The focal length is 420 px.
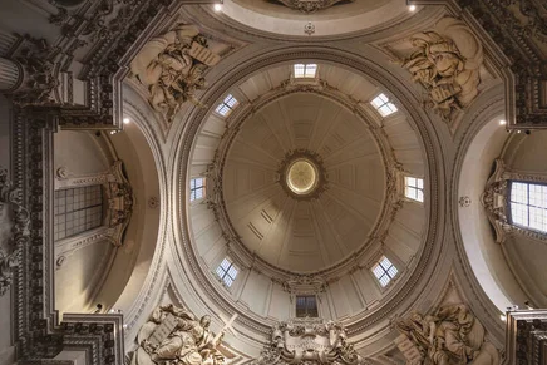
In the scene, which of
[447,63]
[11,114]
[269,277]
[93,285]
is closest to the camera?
[11,114]

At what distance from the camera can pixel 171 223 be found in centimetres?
1989

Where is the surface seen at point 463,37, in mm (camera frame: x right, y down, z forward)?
(6908, -5279, 14979)

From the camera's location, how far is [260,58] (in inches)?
753

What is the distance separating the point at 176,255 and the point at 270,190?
1180cm

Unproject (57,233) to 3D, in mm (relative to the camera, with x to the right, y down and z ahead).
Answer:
(-8109, 1945, 16337)

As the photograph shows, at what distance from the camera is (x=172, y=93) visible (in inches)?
711

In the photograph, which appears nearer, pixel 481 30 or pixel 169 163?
pixel 481 30

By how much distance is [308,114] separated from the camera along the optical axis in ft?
93.5

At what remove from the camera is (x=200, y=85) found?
60.4 feet

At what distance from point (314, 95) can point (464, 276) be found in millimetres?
14214

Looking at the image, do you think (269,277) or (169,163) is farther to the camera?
(269,277)

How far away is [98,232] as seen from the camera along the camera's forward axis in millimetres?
18533

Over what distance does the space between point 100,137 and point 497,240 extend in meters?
18.1

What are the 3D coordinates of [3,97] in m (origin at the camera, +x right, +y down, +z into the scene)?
(-7.81, -2.47, 12.75)

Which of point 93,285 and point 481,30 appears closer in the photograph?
point 481,30

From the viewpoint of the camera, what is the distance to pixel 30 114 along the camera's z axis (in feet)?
45.1

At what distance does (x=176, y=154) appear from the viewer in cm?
1982

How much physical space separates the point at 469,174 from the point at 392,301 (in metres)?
7.21

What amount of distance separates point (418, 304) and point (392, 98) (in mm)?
9845

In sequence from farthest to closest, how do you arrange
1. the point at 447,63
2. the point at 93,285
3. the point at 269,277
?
1. the point at 269,277
2. the point at 93,285
3. the point at 447,63

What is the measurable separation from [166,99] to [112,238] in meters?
6.75

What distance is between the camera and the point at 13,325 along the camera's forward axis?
1372 cm
